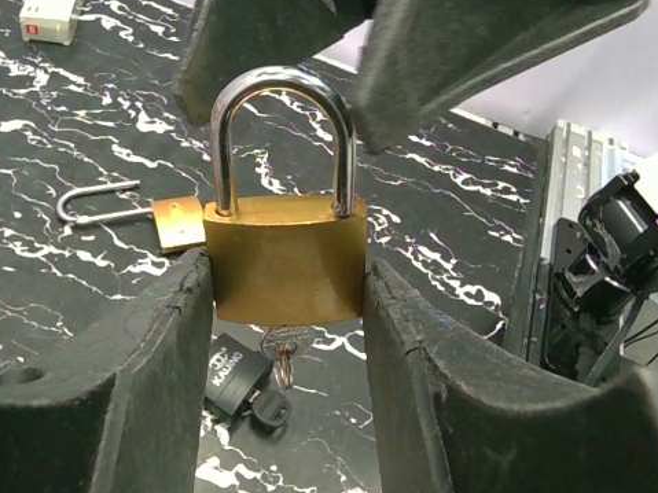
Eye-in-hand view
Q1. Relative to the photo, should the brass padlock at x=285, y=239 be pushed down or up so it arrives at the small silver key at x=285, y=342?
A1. down

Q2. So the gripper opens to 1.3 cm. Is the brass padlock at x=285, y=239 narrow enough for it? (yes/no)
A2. no

